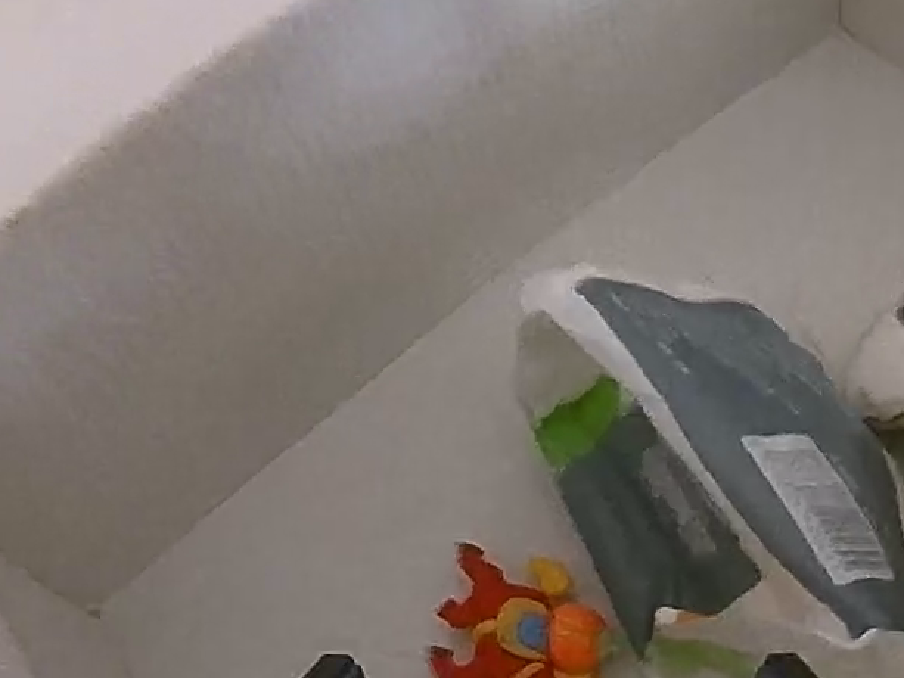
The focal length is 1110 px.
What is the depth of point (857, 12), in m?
0.31
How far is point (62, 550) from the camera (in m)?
0.23
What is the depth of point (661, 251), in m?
0.29
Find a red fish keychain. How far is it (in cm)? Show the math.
Pixel: (536, 661)
Edge pixels: (432, 668), (605, 646)
Size in the image = sqrt((605 - 432)^2 + (668 - 646)^2) = 174 px
Actual size: about 3.7 cm
Distance from the camera = focal length * actual size / size in the image = 1110 * 3.7 / 174 = 23.6 cm
